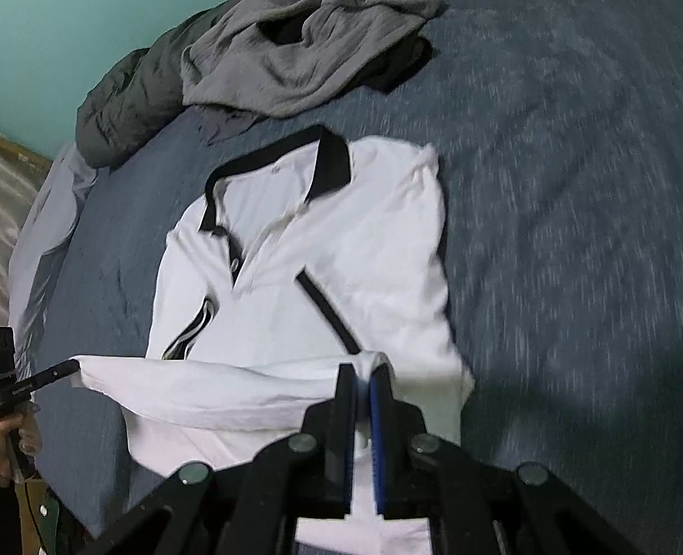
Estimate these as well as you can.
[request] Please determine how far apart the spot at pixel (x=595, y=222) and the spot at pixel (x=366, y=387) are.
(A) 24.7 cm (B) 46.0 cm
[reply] (A)
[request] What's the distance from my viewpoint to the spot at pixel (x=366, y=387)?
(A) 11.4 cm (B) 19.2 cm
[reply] (A)
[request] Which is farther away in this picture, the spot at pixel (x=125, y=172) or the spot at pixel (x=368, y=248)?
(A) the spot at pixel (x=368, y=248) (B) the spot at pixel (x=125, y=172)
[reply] (B)
